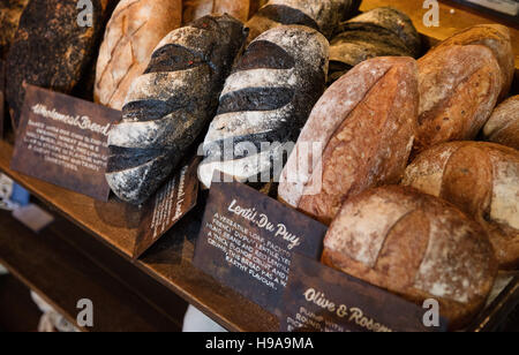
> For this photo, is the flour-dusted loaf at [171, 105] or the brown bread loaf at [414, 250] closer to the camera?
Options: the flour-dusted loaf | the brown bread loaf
the brown bread loaf
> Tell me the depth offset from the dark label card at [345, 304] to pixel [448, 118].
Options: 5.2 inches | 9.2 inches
5.2 inches
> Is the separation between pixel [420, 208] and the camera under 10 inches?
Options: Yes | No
No
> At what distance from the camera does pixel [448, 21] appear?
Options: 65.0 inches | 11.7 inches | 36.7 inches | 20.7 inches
36.7 inches
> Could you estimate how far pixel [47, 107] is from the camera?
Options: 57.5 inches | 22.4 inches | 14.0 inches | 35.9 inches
35.9 inches
